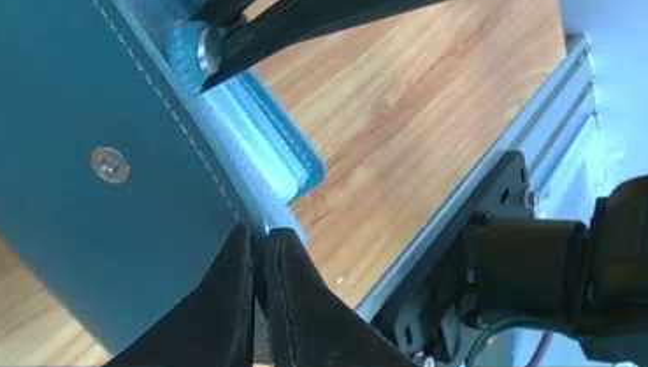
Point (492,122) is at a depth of 0.498 m.
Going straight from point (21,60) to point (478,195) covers 0.357 m.
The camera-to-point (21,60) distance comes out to 0.146 m.
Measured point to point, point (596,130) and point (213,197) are 0.608 m apart.
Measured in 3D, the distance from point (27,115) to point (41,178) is 0.016 m.
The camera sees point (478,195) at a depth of 0.467 m.
